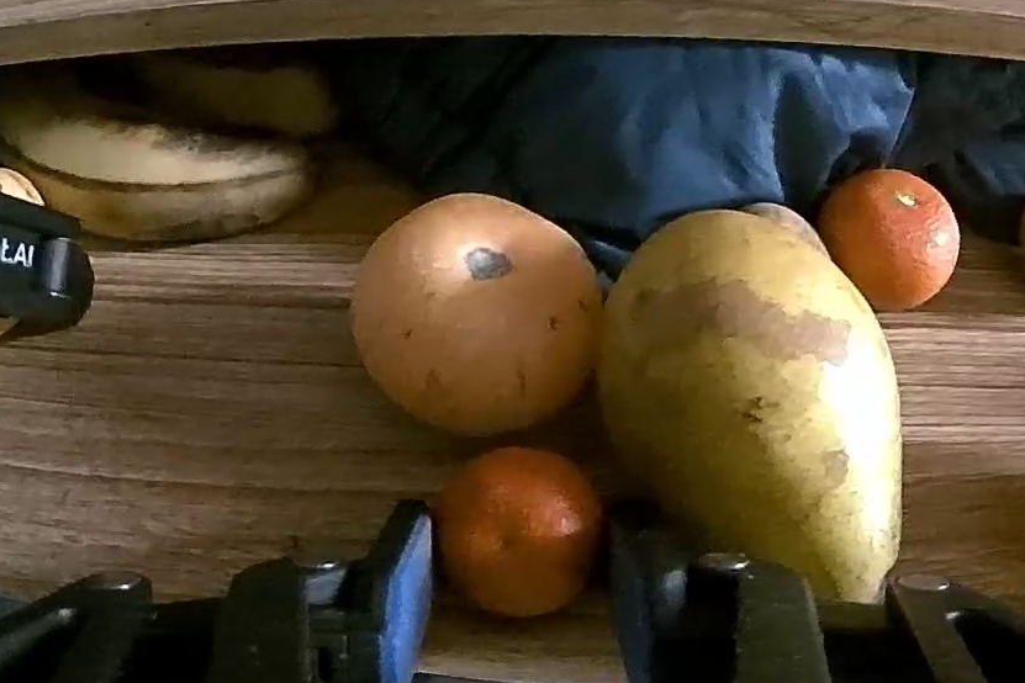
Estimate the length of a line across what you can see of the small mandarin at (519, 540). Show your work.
Actual span ≈ 3.0 cm
Opposite edges: (519, 446), (519, 619)
Span in pixels = 619 - 446 = 173 px
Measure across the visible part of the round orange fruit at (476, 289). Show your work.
Actual span ≈ 4.6 cm
Opposite edges: (461, 435), (487, 195)
Span in pixels = √((487 - 461)² + (435 - 195)²) = 241 px
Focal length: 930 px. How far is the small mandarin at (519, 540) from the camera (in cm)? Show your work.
Depth = focal length · actual span / span in pixels = 930 · 3.0 / 173 = 16.1 cm
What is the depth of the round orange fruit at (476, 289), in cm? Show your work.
Depth = focal length · actual span / span in pixels = 930 · 4.6 / 241 = 17.8 cm
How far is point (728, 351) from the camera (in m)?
0.139
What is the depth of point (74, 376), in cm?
20.5
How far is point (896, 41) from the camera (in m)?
0.175
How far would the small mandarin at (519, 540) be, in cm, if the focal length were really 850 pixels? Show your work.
Depth = focal length · actual span / span in pixels = 850 · 3.0 / 173 = 14.7 cm
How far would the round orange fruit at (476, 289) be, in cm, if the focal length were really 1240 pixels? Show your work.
Depth = focal length · actual span / span in pixels = 1240 · 4.6 / 241 = 23.7 cm
